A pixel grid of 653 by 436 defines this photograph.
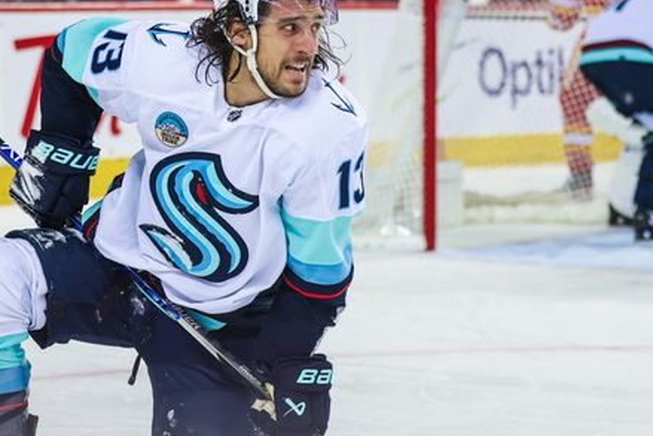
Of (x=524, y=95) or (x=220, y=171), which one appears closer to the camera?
(x=220, y=171)

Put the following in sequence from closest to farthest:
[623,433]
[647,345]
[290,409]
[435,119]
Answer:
[290,409] < [623,433] < [647,345] < [435,119]

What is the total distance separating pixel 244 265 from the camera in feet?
18.8

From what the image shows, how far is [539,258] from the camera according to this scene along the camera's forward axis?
1295 centimetres

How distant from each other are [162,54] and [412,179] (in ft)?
25.2

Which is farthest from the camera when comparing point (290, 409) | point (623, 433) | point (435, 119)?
point (435, 119)

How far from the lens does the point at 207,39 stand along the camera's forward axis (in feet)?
18.8

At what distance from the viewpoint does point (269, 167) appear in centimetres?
557

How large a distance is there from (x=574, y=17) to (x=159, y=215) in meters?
9.69

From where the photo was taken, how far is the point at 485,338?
9666mm

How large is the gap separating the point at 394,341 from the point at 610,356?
2.08 ft

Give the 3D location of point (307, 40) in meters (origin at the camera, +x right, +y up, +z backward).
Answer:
(-0.03, 0.26, -5.57)

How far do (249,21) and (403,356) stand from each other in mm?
3592

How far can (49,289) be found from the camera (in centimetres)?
569

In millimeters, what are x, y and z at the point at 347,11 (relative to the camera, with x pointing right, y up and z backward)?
(94, 937, -17316)

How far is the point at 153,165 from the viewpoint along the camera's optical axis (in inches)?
226

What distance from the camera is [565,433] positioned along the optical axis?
7427 millimetres

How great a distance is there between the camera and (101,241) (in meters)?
5.84

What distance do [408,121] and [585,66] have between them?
104cm

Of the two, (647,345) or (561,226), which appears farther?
(561,226)

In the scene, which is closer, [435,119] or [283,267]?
[283,267]

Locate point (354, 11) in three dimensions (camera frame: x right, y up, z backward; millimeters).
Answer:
(129, 942, -17409)

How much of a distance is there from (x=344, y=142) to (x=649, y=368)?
338 cm
